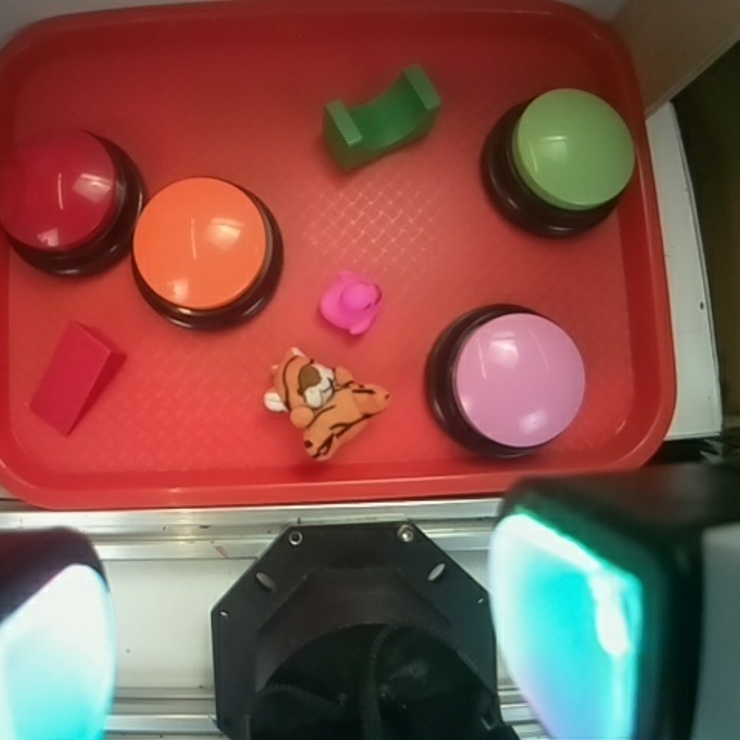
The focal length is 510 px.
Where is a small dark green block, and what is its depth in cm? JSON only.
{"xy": [381, 119], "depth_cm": 29.8}
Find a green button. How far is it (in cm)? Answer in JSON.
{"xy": [568, 151], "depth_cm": 27.6}
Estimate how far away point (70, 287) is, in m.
0.300
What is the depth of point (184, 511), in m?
0.289
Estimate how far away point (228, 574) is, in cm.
28.9
